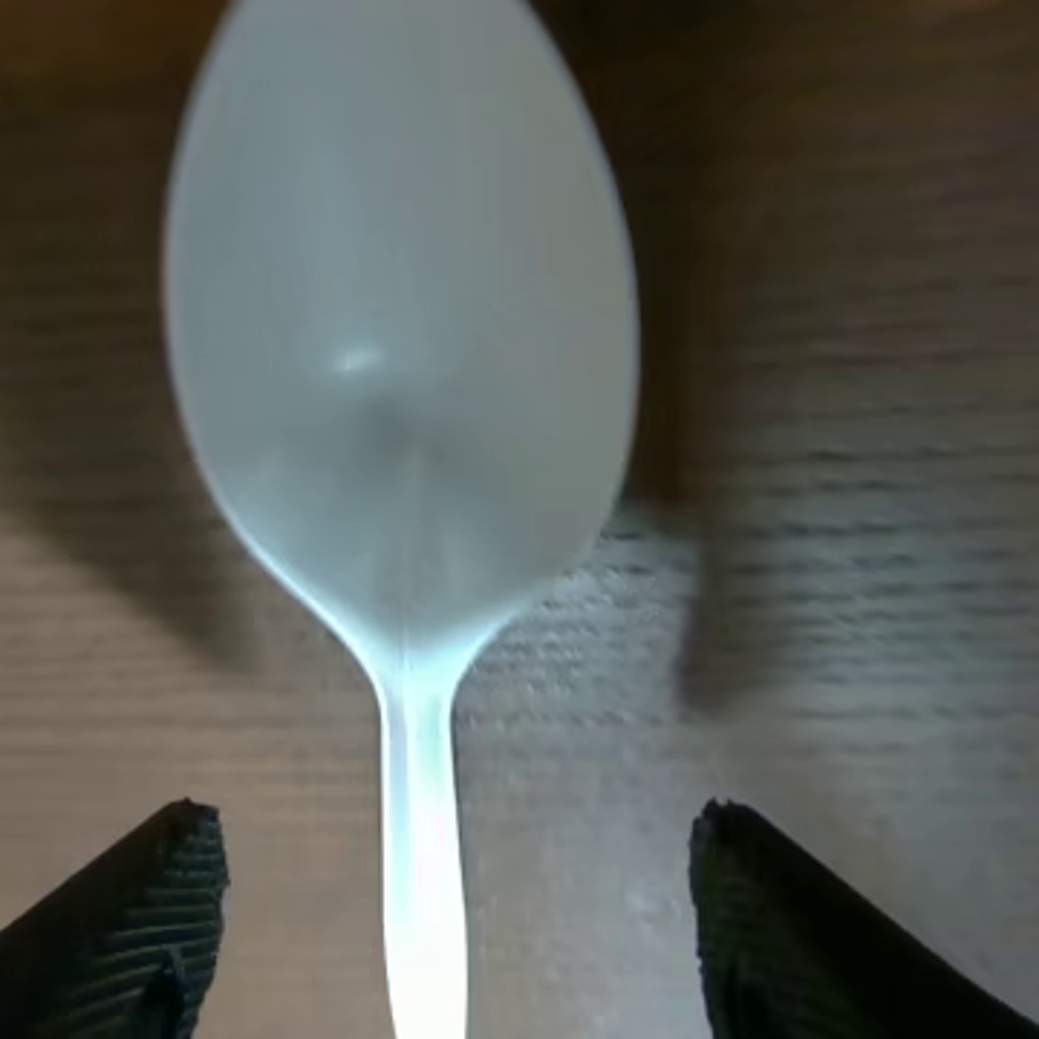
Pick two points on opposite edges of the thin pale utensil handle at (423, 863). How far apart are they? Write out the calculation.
Actual span ~ 1.0 cm
Edges: (386, 865), (461, 863)
Span in pixels = sqrt((461 - 386)**2 + (865 - 863)**2) = 75 px
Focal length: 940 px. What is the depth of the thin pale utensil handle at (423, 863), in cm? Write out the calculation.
Distance from the camera = focal length * actual span / span in pixels = 940 * 1.0 / 75 = 12.5 cm
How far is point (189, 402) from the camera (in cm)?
8.1
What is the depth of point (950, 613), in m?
0.097
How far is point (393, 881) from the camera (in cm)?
12.8
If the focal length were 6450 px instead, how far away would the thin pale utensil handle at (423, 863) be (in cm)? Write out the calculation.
Distance from the camera = focal length * actual span / span in pixels = 6450 * 1.0 / 75 = 86.0 cm
